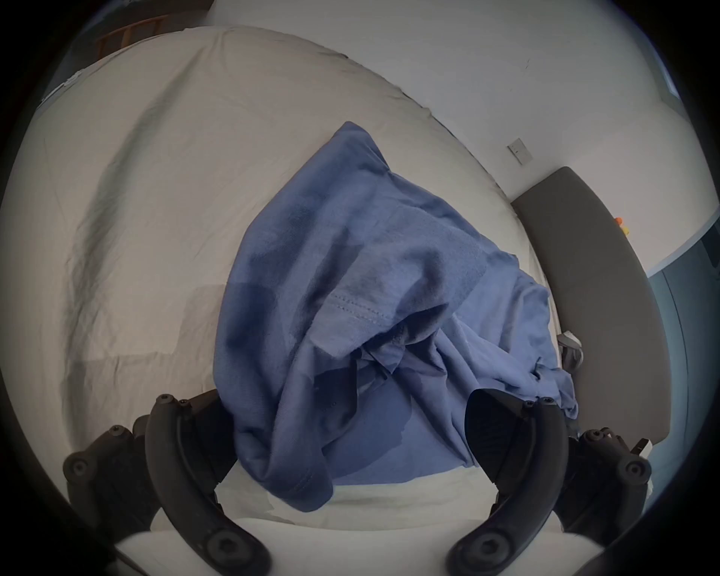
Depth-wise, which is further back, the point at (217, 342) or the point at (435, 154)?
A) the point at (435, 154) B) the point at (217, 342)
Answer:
A
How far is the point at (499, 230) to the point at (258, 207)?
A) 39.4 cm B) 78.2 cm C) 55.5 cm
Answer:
C
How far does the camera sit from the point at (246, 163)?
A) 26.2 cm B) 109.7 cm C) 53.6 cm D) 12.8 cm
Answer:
D
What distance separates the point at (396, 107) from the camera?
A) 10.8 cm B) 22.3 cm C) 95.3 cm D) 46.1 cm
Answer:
D
